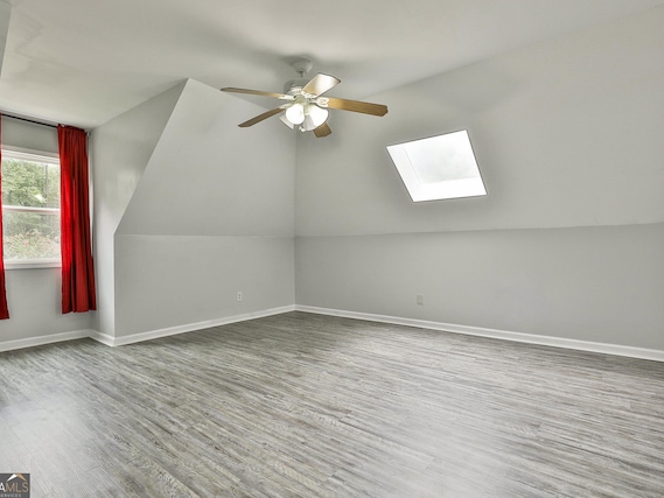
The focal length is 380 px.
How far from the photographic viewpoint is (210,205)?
15.5ft

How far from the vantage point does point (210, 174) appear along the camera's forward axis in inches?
174

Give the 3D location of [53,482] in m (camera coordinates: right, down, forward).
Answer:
(-1.29, 1.08, 1.74)

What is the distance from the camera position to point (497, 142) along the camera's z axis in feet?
11.9

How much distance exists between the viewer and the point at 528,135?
11.2ft

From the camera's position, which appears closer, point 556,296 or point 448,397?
point 448,397

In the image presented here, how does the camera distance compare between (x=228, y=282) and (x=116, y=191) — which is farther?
(x=228, y=282)

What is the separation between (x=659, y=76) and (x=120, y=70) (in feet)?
13.8

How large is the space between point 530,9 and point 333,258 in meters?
3.97

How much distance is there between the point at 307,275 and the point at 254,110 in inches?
112

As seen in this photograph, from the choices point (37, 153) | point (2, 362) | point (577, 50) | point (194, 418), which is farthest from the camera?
point (37, 153)

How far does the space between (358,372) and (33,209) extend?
4.09m

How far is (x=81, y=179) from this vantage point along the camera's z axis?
14.9 feet

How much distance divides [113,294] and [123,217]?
87cm

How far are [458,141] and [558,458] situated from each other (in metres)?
3.30

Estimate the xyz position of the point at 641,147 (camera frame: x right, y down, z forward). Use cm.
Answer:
(246, -81, 303)

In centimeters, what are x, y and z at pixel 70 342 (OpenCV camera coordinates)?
(-306, 109, 440)

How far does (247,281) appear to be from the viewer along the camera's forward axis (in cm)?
560

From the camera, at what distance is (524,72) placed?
3.13 m

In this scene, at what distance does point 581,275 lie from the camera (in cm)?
383

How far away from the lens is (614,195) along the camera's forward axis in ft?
11.0

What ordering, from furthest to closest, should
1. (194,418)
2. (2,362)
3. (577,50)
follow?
(2,362) > (577,50) > (194,418)

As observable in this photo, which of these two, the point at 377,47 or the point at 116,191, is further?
the point at 116,191
